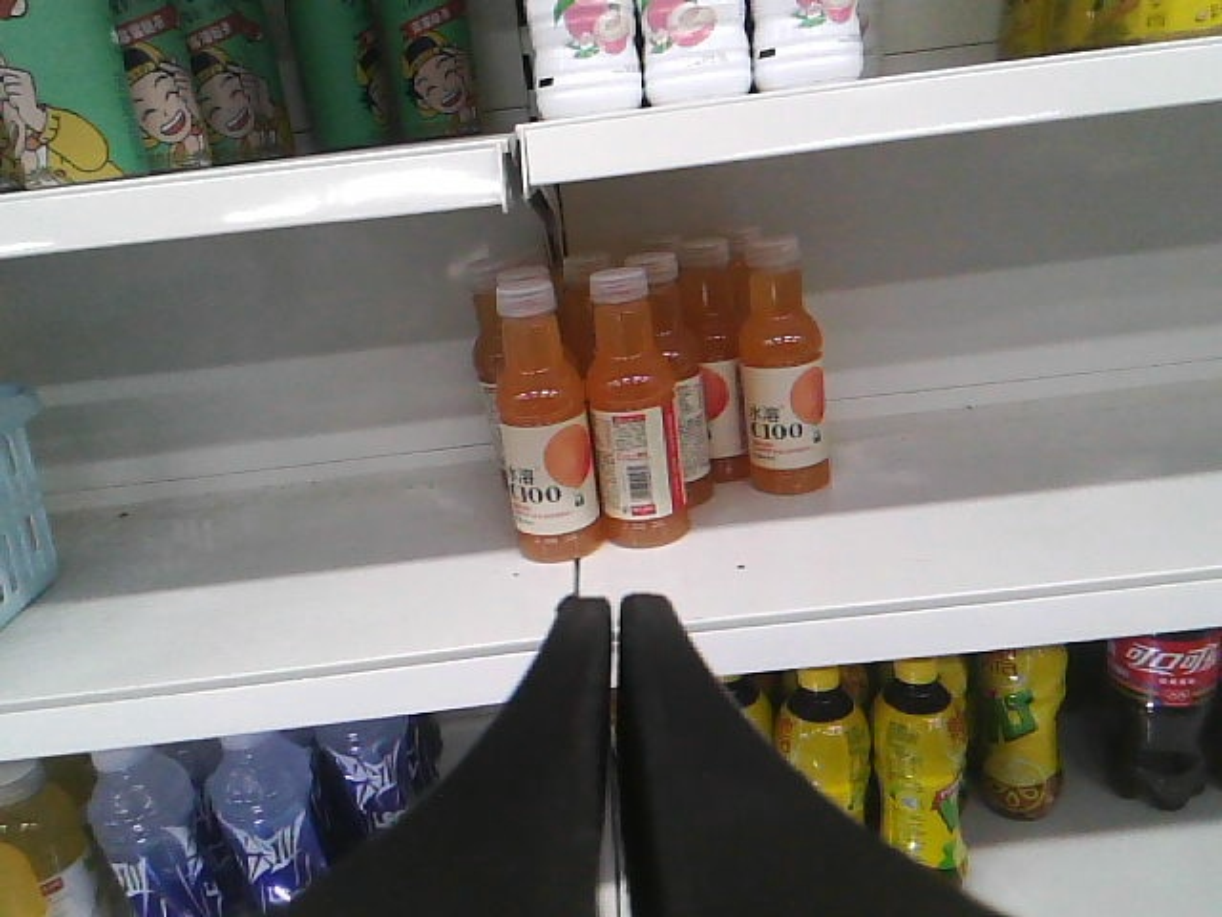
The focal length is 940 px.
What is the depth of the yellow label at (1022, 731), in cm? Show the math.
Actual size ≈ 5.6 cm
Opposite edges: (984, 731), (1056, 731)
Size in the image = 1056 − 984 = 72 px
Distance from the camera = focal length × actual size ÷ size in the image = 940 × 5.6 ÷ 72 = 73.1 cm
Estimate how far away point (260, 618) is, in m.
0.65
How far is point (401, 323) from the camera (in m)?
0.86
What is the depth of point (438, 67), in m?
0.73
